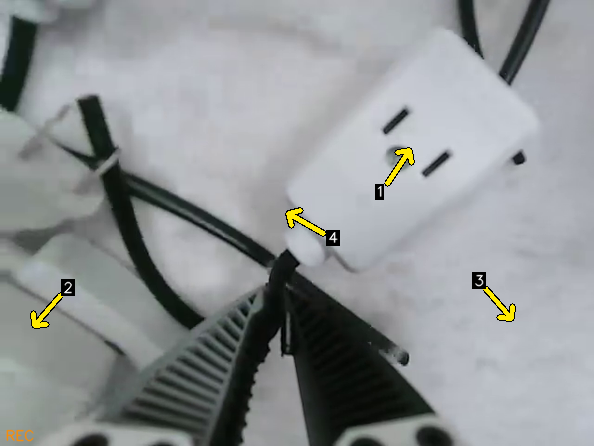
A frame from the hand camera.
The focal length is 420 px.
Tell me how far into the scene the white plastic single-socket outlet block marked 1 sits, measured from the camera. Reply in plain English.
Roughly 0.093 meters from the viewpoint.
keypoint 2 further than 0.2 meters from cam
no
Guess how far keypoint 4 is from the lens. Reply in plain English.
Looks like 0.125 meters.
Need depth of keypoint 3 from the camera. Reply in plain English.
The camera is 0.147 meters from keypoint 3.
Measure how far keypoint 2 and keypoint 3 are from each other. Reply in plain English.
Somewhere around 0.148 meters.
